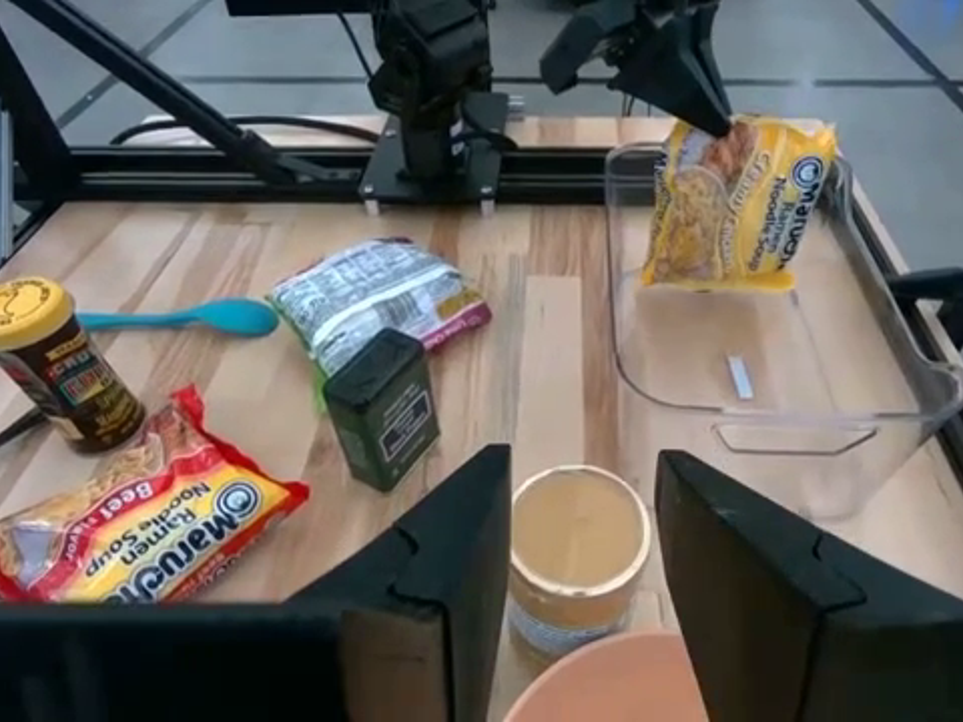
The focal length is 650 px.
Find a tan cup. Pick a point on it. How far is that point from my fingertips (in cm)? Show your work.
Where the fingertips would meet: pixel (589, 474), depth ≈ 10.9 cm
Tan cup: pixel (574, 536), depth ≈ 25.4 cm
Ahead = object depth − fingertip depth = 25.4 − 10.9 = 14.5 cm
Right of the fingertips ≈ 0.8 cm
Down from the fingertips ≈ 4.9 cm
Total distance = √(ahead² + right² + down²) = √(14.5² + 0.8² + 4.9²) = 15.3 cm
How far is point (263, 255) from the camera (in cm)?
56.5
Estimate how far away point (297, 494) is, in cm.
36.6
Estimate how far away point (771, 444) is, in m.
0.32
